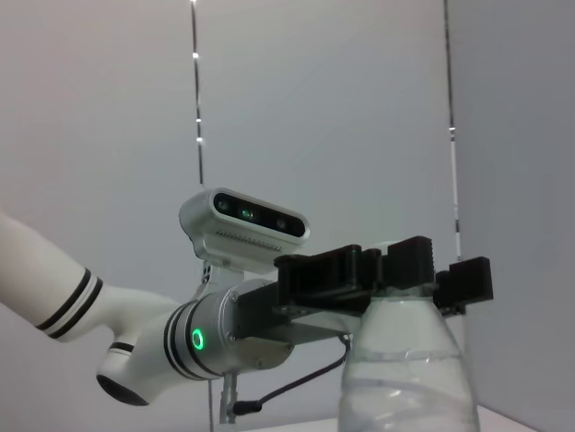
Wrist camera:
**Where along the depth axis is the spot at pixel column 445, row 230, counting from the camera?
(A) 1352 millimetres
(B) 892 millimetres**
B

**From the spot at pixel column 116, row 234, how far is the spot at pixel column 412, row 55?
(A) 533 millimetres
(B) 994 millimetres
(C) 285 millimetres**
A

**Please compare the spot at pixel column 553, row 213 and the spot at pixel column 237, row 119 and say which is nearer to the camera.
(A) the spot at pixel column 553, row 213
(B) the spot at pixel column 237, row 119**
A

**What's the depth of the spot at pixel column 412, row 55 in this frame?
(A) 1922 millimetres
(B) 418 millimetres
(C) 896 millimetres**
C

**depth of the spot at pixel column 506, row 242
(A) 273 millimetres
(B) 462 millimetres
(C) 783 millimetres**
C

